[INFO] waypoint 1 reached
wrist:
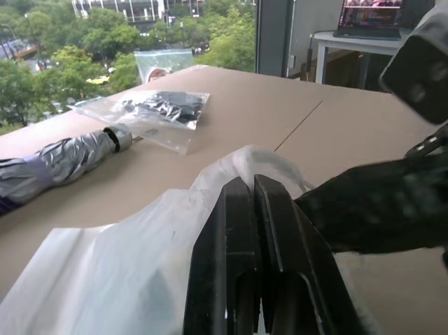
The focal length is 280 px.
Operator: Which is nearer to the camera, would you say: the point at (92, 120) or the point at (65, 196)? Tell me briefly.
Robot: It looks like the point at (65, 196) is nearer.
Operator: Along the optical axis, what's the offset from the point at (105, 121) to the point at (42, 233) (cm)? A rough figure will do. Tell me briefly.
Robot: Roughly -18 cm.
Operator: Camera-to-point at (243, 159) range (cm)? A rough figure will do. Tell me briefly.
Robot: Roughly 11 cm from the viewpoint.
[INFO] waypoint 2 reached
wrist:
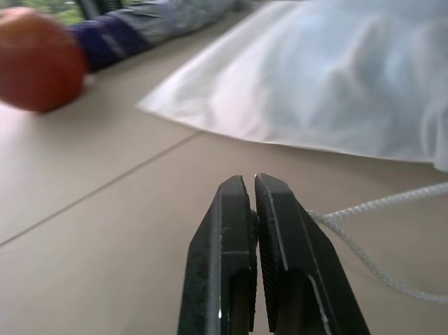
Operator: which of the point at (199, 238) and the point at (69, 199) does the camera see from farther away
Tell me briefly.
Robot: That would be the point at (69, 199).
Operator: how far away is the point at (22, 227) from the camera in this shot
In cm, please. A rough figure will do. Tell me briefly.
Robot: It's 17 cm away.
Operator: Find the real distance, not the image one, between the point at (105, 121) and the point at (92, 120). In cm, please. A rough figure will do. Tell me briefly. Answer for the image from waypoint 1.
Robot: Looks like 4 cm.
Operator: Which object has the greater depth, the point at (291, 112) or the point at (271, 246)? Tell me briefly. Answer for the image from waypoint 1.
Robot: The point at (291, 112) is farther.
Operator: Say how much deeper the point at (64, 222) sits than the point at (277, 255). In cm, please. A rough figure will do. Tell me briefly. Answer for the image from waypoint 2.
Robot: About 10 cm.
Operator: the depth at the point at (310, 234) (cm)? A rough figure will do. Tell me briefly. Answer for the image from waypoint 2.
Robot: The camera is 7 cm from the point at (310, 234).
